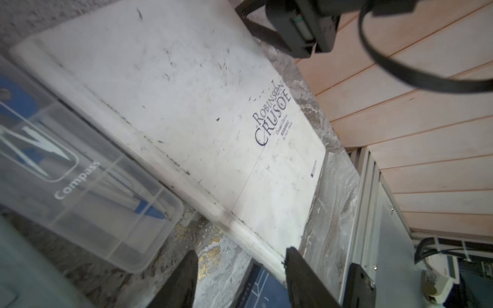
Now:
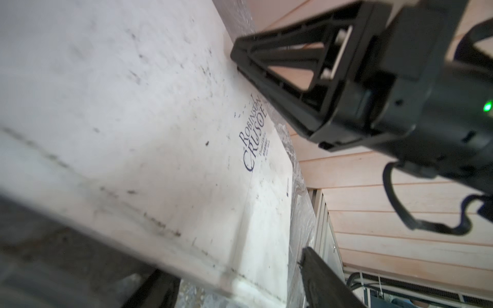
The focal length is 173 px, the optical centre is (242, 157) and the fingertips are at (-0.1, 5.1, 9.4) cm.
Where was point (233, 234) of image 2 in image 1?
[236, 188]
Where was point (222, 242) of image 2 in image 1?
[224, 190]
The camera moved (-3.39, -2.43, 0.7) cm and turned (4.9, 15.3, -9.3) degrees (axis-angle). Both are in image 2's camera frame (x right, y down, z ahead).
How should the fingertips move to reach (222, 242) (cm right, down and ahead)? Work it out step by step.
Match in image 1: (224, 190)
Lens distortion: small
Corrected for the turn = (224, 190) rotated by (-4.9, -15.3, 9.3) degrees = (167, 201)
Disparity in x = 167 − 222 = -55 px
Pixels from centre = 167 − 242 = -75 px
Depth = (focal length × move right − pixels from centre × move ahead) / disparity = (173 × (-3.39) − (-75) × 0.7) / (-55) = (-586.47 − (-52.5)) / (-55) = -533.97 / (-55) = 9.7 cm
Right of the camera ≈ -1.1 cm
Down from the camera ≈ 4.4 cm
From the fingertips = (right, down, depth) − fingertips = (-1.1, 4.4, 9.7) − (-0.1, 5.1, 9.4) = (-1.0, -0.7, 0.3) cm
Would closing now pinch that exact spot? maybe
